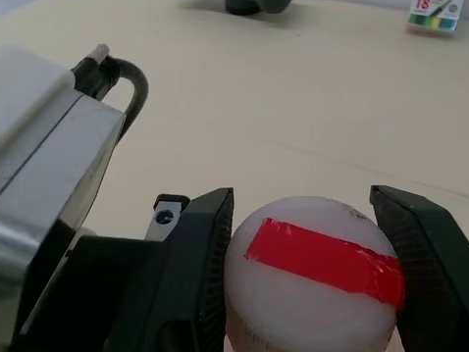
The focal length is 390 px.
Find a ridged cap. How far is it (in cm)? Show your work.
Location: (316, 294)
Endpoints: (226, 297), (403, 297)
Size in pixels = 403 − 226 = 177 px
True size ≈ 3.3 cm
Distance from the camera = focal length × true size ÷ size in pixels = 390 × 3.3 ÷ 177 = 7.3 cm
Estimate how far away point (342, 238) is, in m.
0.077
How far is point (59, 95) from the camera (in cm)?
8.5
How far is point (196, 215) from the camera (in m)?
0.078
